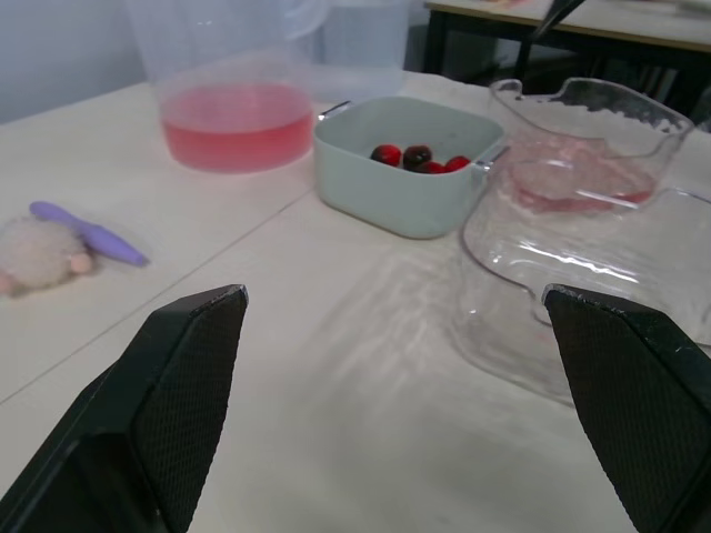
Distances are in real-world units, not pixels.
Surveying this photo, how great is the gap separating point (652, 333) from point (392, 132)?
41.9 centimetres

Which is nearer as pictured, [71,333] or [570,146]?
[71,333]

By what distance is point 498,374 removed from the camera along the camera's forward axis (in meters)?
0.26

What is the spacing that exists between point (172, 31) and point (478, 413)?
1.269 ft

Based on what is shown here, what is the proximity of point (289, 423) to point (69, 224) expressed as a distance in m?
0.24

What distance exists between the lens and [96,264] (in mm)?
322

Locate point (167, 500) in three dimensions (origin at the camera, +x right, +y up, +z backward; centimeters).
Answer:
(-2.7, -3.4, -6.3)

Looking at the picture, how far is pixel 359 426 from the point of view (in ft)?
0.75

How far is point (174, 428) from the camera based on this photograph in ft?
0.21

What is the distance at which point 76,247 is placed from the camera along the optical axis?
1.022 feet

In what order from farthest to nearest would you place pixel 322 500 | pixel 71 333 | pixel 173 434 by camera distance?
pixel 71 333 → pixel 322 500 → pixel 173 434

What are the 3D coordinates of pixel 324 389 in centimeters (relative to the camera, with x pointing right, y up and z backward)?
(-1.8, -6.8, -24.7)

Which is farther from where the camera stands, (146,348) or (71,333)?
(71,333)

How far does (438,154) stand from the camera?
445 millimetres

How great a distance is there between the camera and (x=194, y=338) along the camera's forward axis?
7.1 centimetres

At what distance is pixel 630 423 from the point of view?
0.07 metres

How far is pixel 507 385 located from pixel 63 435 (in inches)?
9.41

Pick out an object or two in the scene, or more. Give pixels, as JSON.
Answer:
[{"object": "pale green colander", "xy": [382, 198]}]
